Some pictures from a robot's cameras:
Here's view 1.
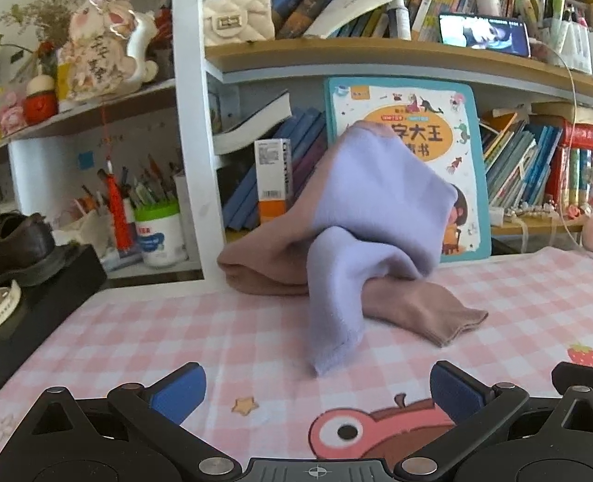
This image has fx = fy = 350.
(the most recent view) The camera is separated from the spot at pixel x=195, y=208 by 0.461m.
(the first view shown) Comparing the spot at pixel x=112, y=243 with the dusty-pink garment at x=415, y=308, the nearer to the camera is the dusty-pink garment at x=415, y=308.
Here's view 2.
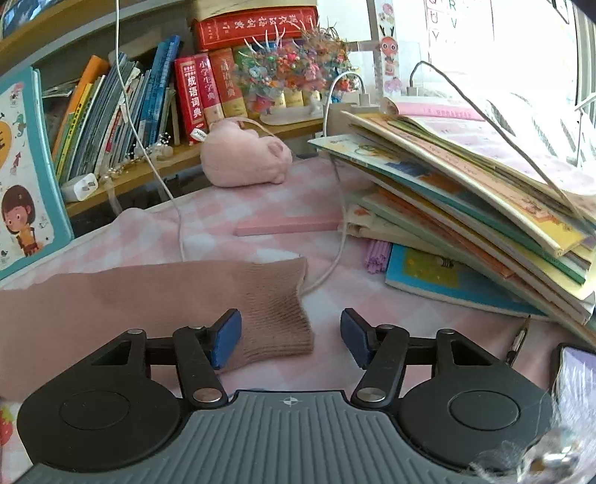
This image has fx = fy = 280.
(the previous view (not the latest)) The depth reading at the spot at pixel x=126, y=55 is 0.391m.
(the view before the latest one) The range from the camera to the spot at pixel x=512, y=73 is 0.472m.
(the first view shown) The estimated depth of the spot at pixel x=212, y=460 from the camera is 0.058m.
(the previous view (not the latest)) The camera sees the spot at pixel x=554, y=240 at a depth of 0.486m.
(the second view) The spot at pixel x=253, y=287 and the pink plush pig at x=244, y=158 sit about 0.174m from each other.
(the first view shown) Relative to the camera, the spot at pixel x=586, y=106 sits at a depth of 0.483m.
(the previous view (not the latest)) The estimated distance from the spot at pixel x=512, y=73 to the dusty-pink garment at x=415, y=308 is 0.477m.
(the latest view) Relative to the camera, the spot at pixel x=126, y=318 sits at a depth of 0.173m.
